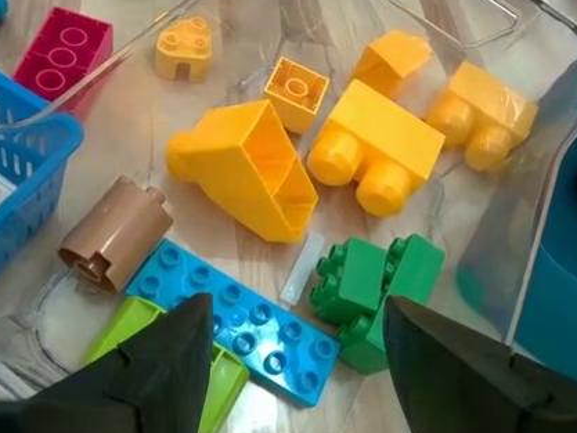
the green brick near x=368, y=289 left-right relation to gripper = Right
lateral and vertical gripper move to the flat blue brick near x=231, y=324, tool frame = Left: 22 millimetres; down: 50 millimetres
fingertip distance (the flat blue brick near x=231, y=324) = 95 millimetres
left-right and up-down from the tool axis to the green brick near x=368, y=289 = Right: 39 millimetres; down: 37 millimetres
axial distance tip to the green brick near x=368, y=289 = 85 millimetres
